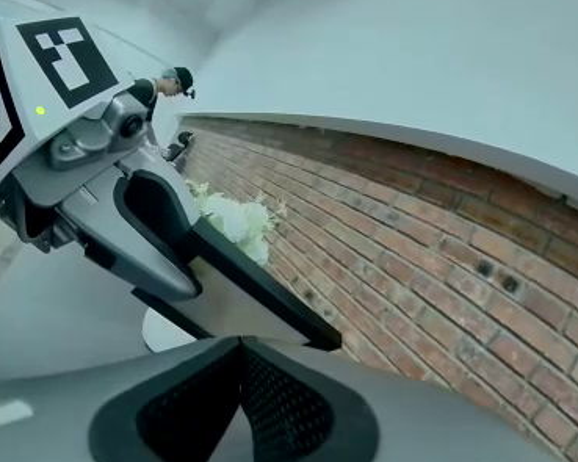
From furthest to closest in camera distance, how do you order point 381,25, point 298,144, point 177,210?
point 298,144
point 381,25
point 177,210

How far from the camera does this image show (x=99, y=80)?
94 mm

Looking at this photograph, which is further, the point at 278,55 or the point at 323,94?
the point at 278,55

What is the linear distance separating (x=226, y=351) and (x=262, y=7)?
3.385 metres

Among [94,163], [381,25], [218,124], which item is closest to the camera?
[94,163]

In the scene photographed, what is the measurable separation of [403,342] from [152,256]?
2.154 feet

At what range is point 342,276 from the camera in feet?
2.539

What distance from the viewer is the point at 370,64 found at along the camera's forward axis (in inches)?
30.26

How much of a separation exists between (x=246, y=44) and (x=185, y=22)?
2265 millimetres

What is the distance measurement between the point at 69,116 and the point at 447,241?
0.737m

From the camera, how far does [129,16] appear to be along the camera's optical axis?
2.387 m

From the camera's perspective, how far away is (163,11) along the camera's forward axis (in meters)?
2.653

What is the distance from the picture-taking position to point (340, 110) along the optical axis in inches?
31.98

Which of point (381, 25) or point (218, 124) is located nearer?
point (381, 25)

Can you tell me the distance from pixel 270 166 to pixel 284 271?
60.2 centimetres

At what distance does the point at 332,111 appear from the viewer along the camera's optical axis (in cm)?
84.1

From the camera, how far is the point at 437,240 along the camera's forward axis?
60.9cm

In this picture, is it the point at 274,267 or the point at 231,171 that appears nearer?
the point at 274,267

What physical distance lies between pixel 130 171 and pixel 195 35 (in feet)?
15.252

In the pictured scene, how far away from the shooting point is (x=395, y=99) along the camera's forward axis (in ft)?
2.166

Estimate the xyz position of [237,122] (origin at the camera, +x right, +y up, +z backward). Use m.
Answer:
(-0.401, 0.882, -1.789)

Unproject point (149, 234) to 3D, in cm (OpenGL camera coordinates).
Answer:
(-8.9, -0.2, -13.5)

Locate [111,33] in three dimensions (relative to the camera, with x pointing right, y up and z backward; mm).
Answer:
(-2610, 3121, -2369)
